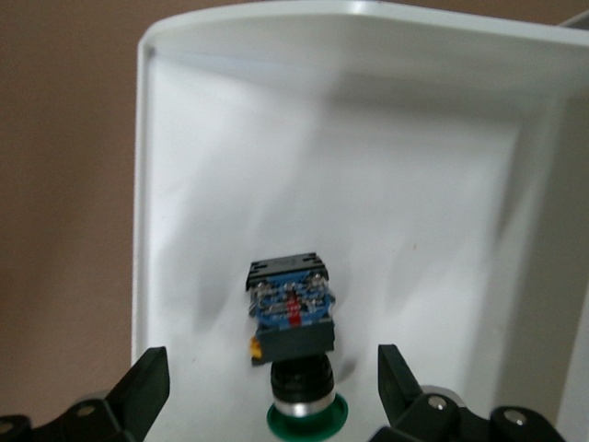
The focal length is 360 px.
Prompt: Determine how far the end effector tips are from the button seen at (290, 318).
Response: Roughly 2.4 cm.

